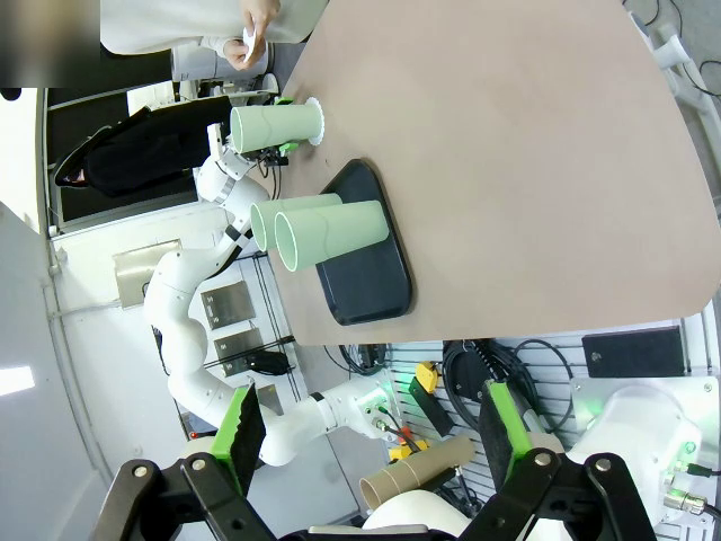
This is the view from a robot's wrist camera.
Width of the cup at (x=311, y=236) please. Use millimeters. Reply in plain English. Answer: Measured across, the cup at (x=311, y=236) comes to 73 mm.
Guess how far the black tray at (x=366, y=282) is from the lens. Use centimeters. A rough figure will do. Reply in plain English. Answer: Looking through the camera, the black tray at (x=366, y=282) is about 73 cm away.
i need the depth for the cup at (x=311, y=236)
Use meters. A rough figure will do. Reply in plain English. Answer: The cup at (x=311, y=236) is at a depth of 0.55 m.
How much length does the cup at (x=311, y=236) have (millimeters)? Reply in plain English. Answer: The longest side of the cup at (x=311, y=236) is approximately 167 mm.
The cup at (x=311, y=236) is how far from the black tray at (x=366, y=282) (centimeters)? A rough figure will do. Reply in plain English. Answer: The straight-line distance between the black tray at (x=366, y=282) and the cup at (x=311, y=236) is 21 cm.
